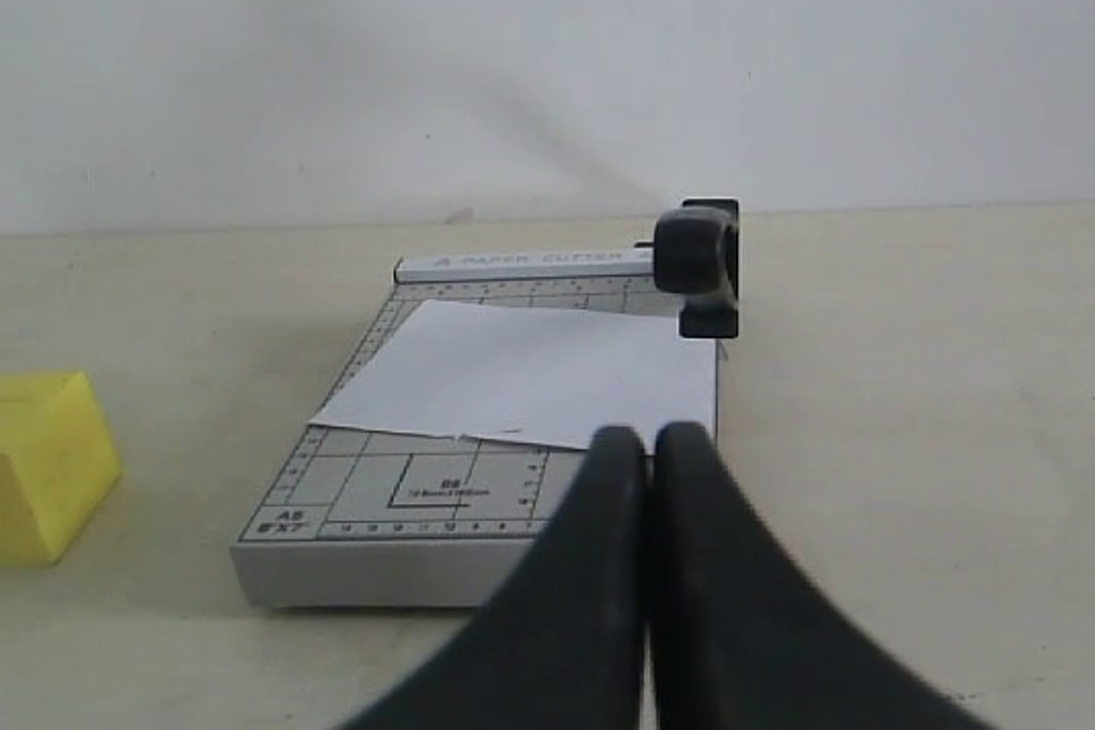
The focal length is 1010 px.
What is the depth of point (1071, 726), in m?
0.332
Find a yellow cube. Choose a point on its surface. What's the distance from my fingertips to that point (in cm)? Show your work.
Where the fingertips would meet: at (648, 494), depth ≈ 12.0 cm
Yellow cube: at (62, 468), depth ≈ 45.4 cm
Ahead = object depth − fingertip depth = 45.4 − 12.0 = 33.4 cm
Right of the fingertips ≈ -26.2 cm
Down from the fingertips ≈ 7.6 cm
Straight-line distance = √(ahead² + right² + down²) = √(33.4² + (-26.2)² + 7.6²) = 43.1 cm
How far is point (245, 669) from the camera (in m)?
0.384
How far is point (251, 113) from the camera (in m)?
0.724
